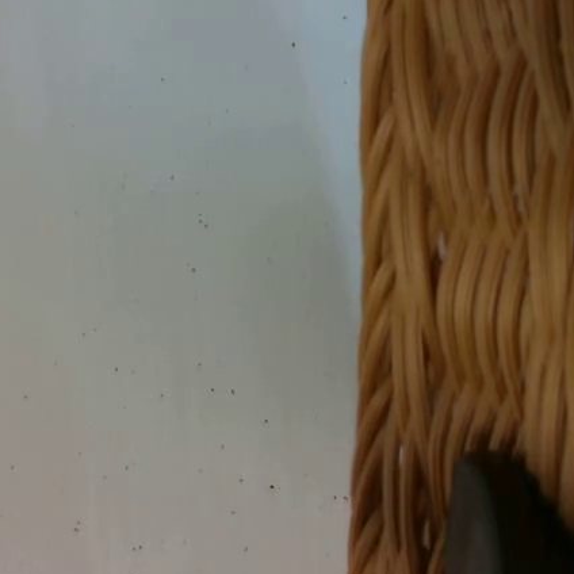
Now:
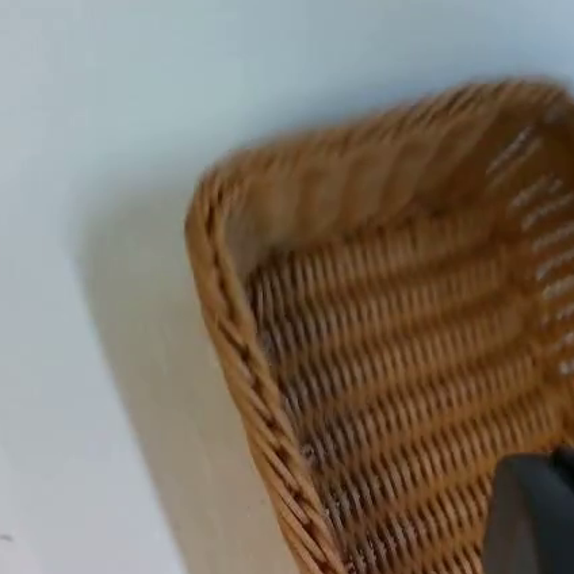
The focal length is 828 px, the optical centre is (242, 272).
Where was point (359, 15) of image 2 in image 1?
out of view
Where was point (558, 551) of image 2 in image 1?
on the gripper
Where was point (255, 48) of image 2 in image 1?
out of view
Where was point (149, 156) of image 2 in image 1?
out of view
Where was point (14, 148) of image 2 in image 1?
out of view
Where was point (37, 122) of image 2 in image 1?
out of view
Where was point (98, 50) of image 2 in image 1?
out of view
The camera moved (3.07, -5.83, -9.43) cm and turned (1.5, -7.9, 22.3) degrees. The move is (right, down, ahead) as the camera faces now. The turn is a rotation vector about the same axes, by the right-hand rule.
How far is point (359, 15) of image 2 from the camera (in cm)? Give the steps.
Match in image 1: out of view, so can't triangulate
Depth by eye ≈ 41.6 cm
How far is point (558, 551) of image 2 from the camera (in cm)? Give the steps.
Match in image 1: it moves with the camera, so can't triangulate
Depth by eye ≈ 9.0 cm
